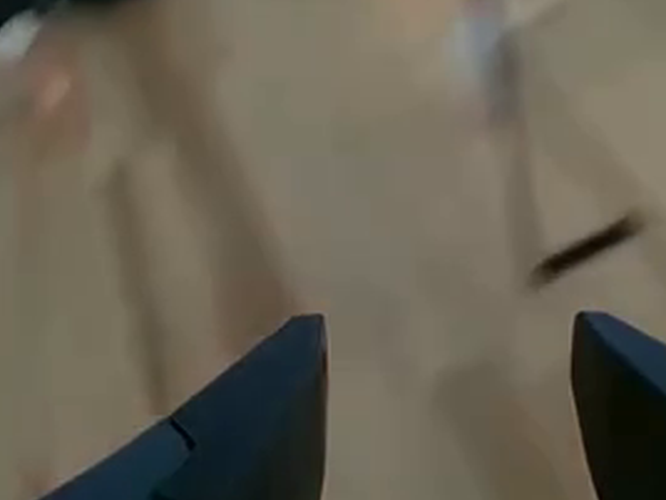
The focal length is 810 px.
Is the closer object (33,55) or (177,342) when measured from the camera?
(177,342)

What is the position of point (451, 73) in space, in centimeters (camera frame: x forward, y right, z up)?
(50.2, 7.5, 11.2)

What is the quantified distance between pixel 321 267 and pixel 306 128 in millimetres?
113

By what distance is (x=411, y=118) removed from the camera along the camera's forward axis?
0.487 meters

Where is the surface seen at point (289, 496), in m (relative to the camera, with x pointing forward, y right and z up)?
(0.081, -0.004, -0.024)

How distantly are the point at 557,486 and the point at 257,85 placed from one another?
1.091ft

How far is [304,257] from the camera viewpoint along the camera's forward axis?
44.5 cm

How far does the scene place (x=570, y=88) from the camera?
0.870 feet

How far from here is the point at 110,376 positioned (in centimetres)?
43.4

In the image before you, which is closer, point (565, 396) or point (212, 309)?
point (565, 396)

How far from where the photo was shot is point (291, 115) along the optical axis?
1.705ft

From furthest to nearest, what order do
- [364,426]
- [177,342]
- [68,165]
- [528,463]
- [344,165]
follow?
1. [68,165]
2. [344,165]
3. [177,342]
4. [364,426]
5. [528,463]

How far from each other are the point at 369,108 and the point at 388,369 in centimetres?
18.6

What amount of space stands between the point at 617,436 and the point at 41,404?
0.396 metres

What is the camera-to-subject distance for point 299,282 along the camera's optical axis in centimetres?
43.6

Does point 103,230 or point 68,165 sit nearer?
point 103,230

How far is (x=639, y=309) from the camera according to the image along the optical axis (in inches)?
14.47

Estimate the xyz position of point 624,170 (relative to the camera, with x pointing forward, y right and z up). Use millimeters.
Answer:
(238, 89, 24)

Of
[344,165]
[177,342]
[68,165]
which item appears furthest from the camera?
[68,165]

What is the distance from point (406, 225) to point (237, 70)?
200 millimetres

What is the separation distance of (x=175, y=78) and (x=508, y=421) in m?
0.354

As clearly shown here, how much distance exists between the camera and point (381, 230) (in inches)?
17.36

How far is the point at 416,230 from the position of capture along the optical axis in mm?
434
